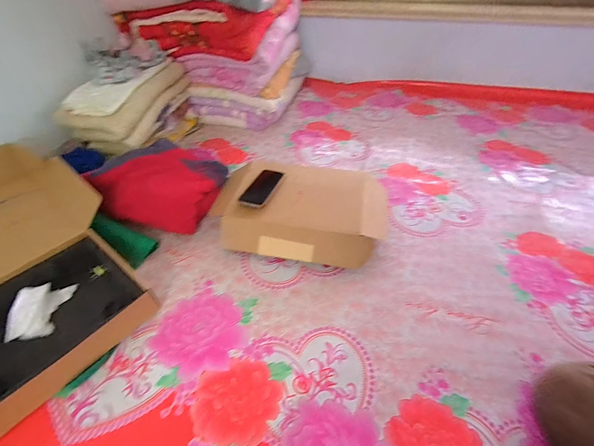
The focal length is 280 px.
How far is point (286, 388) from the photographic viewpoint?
0.506 metres

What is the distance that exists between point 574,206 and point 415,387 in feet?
2.434

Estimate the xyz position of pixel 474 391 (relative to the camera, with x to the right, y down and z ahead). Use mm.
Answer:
(321, 306, 496)

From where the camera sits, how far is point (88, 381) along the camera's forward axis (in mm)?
518

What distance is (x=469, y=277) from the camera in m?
0.658

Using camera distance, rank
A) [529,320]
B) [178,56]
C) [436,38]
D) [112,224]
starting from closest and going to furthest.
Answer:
1. [529,320]
2. [112,224]
3. [178,56]
4. [436,38]

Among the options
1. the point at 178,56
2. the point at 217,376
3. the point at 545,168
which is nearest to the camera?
the point at 217,376

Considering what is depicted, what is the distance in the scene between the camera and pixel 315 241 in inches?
26.02

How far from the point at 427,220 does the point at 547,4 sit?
134.5 cm

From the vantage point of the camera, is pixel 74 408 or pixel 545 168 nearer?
pixel 74 408

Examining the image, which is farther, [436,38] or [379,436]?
[436,38]

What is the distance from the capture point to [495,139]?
1018mm

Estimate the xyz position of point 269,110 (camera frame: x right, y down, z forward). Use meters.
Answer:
(-0.105, -0.431, 1.082)

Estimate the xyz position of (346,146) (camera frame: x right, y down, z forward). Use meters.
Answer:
(0.182, -0.280, 1.034)

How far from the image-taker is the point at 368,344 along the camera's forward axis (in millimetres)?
560

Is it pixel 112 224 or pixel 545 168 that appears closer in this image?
pixel 112 224

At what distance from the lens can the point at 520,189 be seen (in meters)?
0.844

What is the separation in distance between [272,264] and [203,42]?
31.65 inches

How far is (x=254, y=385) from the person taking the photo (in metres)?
0.513

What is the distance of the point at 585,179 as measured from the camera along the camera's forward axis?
2.885 ft

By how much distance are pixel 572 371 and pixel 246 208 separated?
675 millimetres

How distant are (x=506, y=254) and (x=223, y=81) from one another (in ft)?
3.466

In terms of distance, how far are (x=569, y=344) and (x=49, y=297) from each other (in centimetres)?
106.9
